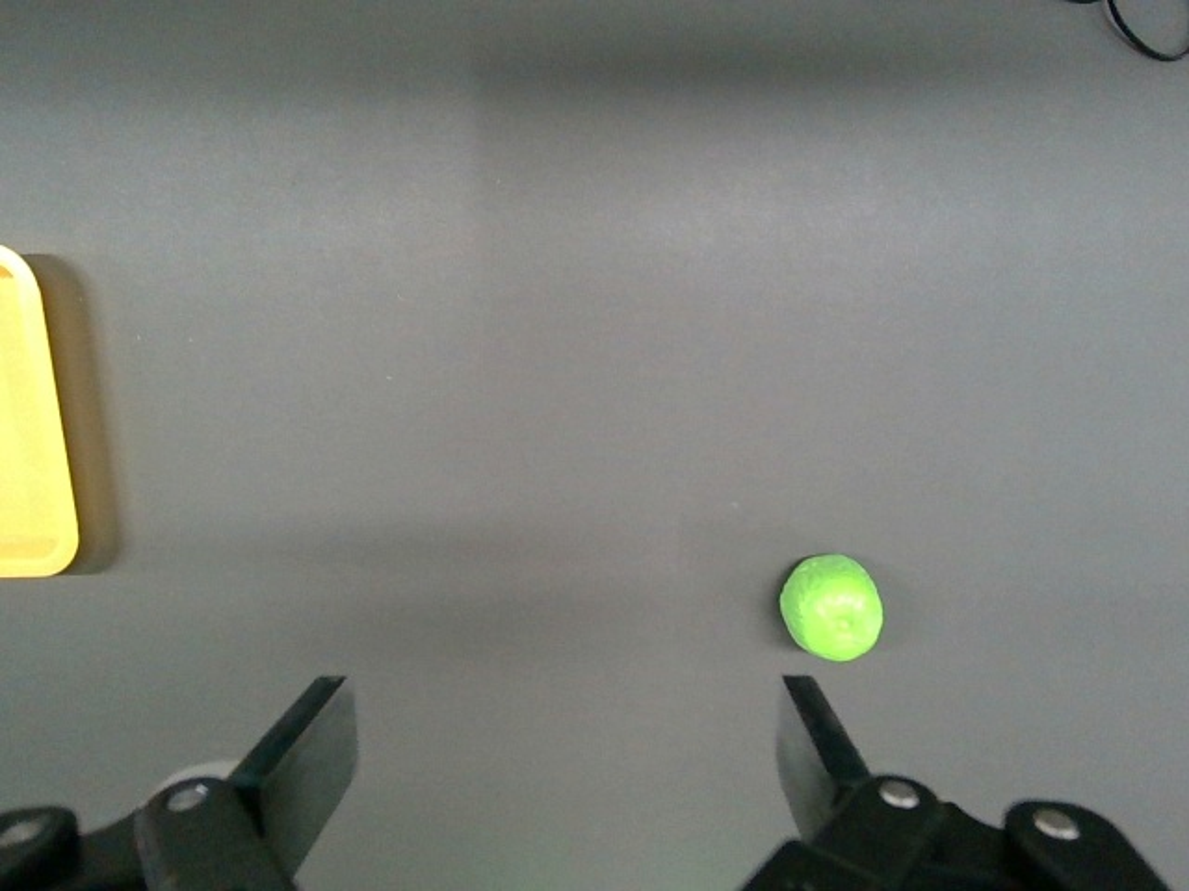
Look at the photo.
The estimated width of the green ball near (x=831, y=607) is seven centimetres.
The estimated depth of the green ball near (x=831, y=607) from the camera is fifty-two centimetres.
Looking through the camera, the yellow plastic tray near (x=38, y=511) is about sixty centimetres away.
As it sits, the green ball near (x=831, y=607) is seven centimetres tall.
